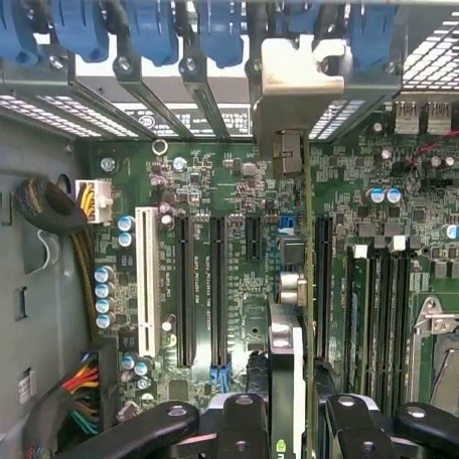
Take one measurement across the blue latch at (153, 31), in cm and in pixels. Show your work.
True size: about 1.2 cm
Opposite edges: (131, 35), (174, 28)
Apparent size = sqrt((174 - 131)^2 + (35 - 28)^2) = 44 px
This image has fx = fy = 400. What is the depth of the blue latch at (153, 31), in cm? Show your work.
Distance = focal length * true size / apparent size = 400 * 1.2 / 44 = 10.9 cm
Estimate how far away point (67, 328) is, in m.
0.218
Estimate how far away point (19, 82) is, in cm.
12.0
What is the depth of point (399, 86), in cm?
12.3
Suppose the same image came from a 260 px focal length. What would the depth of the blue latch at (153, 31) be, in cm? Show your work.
Distance = focal length * true size / apparent size = 260 * 1.2 / 44 = 7.1 cm
